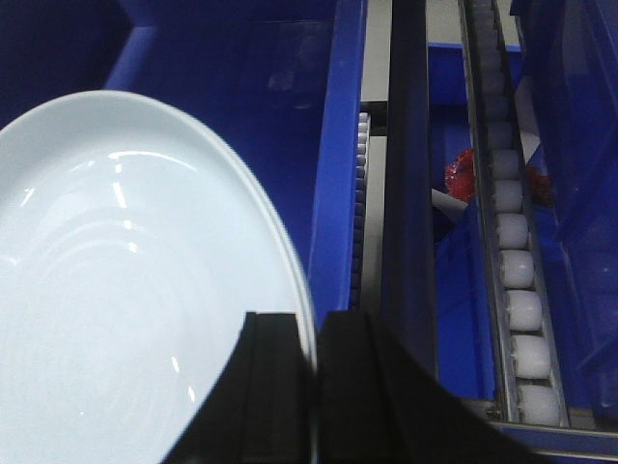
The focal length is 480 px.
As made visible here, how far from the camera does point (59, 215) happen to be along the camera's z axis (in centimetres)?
18.3

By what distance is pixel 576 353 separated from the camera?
33.5 cm

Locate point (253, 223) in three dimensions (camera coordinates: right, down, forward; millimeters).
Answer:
(-17, 2, 145)

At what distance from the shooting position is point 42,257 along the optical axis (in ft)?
0.596

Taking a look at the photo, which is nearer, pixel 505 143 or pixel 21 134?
pixel 21 134

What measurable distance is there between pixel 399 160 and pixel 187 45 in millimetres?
332

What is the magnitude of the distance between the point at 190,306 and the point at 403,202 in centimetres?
26.9

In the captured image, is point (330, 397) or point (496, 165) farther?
point (496, 165)

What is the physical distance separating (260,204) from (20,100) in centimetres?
44.1

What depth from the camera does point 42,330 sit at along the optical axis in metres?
0.175

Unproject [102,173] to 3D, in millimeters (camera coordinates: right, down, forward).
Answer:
(-76, -16, 179)

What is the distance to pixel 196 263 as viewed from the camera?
16.2 centimetres

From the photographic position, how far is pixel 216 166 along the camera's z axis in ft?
0.495

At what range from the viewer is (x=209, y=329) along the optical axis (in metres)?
0.154

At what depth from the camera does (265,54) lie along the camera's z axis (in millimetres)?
568

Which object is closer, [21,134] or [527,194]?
[21,134]

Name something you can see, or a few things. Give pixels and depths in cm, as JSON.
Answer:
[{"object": "rollers", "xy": [518, 281], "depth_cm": 39.0}, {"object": "plate", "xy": [126, 281], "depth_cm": 17.0}]
